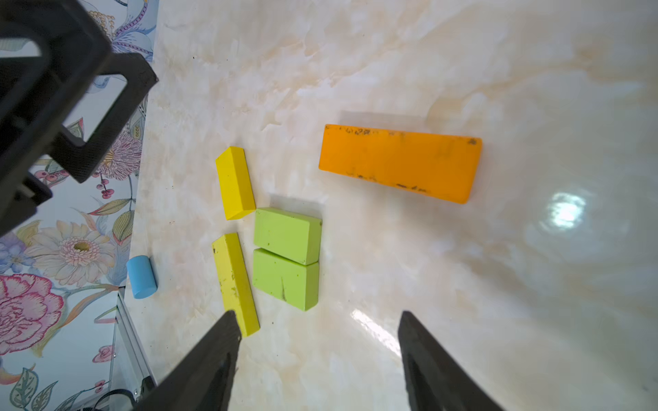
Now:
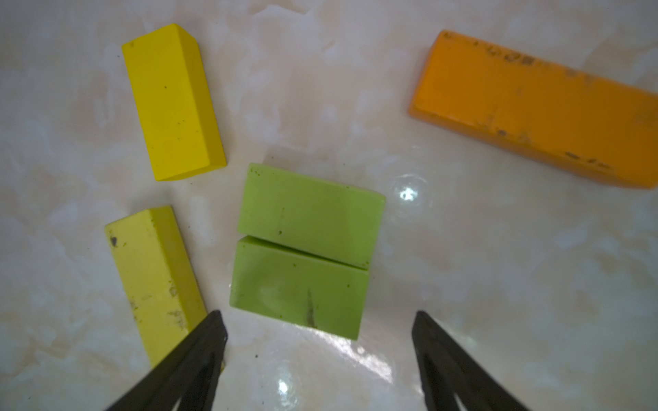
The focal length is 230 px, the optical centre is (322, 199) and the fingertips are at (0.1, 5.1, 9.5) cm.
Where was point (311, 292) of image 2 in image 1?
[282, 279]
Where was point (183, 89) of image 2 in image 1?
[233, 175]
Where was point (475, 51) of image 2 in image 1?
[340, 132]
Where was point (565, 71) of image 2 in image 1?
[388, 132]
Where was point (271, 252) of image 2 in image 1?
[265, 255]
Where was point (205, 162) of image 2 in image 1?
[241, 209]
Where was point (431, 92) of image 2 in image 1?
[324, 160]
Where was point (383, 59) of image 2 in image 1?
[315, 140]
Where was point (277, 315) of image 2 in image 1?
[269, 292]
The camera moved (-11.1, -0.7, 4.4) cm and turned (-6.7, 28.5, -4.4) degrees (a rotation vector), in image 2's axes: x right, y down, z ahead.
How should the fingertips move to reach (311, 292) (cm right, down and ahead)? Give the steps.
Match in image 1: (282, 279)
Lens distortion: small
Without the rotation = (282, 279) rotated by (6.7, -28.5, 4.4) degrees = (137, 257)
Disparity in x = 137 - 311 = -174 px
Pixels from centre = 137 - 322 = -185 px
Depth = (focal length * move right - pixels from centre * move ahead) / disparity = (230 * (-11.1) - (-185) * 4.4) / (-174) = (-2553 - (-814)) / (-174) = -1739 / (-174) = 10.0 cm
Right of the camera: about -0.5 cm
Down from the camera: about 3.8 cm
Offset = (right, down, depth) - fingertips = (-0.5, 3.8, 10.0) - (0.1, 5.1, 9.5) = (-0.6, -1.3, 0.5) cm
Between the fingers? maybe
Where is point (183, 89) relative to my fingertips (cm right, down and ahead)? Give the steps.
Match in image 1: (233, 175)
Lens distortion: small
Without the rotation = (233, 175) rotated by (6.7, -28.5, 4.4) degrees = (50, 114)
Disparity in x = 50 - 183 = -133 px
Pixels from centre = 50 - 322 = -272 px
Depth = (focal length * move right - pixels from centre * move ahead) / disparity = (230 * (-11.1) - (-272) * 4.4) / (-133) = (-2553 - (-1196.8)) / (-133) = -1356.2 / (-133) = 10.2 cm
Right of the camera: about -6.1 cm
Down from the camera: about -4.5 cm
Offset = (right, down, depth) - fingertips = (-6.1, -4.5, 10.2) - (0.1, 5.1, 9.5) = (-6.2, -9.6, 0.7) cm
Between the fingers? no
